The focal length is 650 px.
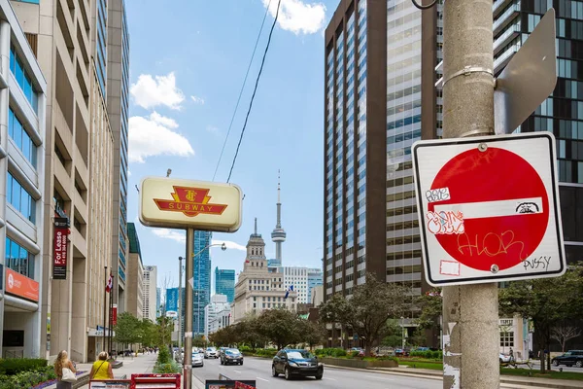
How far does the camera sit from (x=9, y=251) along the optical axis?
31656 mm

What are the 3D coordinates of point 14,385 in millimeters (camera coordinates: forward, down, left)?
(20641, 6040, 8775)

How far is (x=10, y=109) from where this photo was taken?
1241 inches

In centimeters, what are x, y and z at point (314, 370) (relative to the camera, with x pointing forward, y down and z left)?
(3228, 868, -113)

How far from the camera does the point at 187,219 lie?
9.26 meters

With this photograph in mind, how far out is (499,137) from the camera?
9.69ft

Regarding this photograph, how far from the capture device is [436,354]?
2383 inches

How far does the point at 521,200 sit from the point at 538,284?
35038mm

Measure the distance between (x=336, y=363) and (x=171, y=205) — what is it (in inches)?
1779

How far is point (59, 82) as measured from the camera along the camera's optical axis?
44938 mm

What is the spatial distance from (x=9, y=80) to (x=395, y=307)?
32292mm

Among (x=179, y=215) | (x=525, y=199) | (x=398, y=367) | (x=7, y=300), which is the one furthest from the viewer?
(x=398, y=367)

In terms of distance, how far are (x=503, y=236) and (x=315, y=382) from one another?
2880 cm

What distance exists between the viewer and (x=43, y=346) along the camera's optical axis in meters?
37.7

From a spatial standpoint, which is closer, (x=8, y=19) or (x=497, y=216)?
(x=497, y=216)

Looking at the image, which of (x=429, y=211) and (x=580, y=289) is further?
(x=580, y=289)

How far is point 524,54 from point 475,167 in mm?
571

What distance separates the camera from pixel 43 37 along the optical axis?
39281mm

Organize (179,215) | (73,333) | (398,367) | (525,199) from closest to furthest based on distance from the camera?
(525,199), (179,215), (398,367), (73,333)

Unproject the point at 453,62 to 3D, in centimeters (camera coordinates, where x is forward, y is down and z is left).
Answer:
(315, -63, -78)

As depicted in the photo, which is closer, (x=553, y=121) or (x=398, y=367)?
(x=398, y=367)

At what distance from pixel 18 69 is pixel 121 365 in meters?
31.5

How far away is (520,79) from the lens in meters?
3.00
